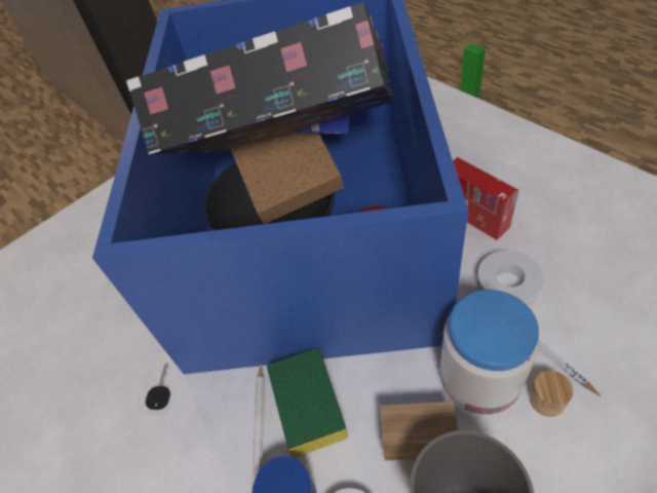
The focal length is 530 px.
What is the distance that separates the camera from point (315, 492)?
19.22 inches

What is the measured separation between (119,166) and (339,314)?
0.25m

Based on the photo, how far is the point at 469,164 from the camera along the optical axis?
64.4cm

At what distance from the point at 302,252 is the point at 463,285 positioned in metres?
0.27

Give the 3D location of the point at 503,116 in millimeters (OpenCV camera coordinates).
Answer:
(265, -197, 796)

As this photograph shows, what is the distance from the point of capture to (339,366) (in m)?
0.58

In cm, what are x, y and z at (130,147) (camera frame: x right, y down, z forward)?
(-18.9, -9.5, 50.3)

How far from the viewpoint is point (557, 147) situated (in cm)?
74.2

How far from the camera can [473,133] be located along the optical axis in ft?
2.56

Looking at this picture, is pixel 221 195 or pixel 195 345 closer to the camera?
pixel 195 345

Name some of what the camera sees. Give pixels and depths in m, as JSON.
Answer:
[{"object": "key", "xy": [158, 393], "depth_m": 0.578}, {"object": "sponge", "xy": [306, 403], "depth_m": 0.519}, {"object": "jar", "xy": [488, 350], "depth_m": 0.448}]

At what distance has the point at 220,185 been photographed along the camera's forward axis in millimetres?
694

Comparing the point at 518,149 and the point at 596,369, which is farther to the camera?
the point at 518,149

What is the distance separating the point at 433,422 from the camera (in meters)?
0.48

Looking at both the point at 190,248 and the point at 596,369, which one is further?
the point at 596,369

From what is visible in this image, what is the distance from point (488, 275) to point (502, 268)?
2.5cm

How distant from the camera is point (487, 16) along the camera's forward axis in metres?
2.26

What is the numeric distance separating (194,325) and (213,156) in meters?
0.35
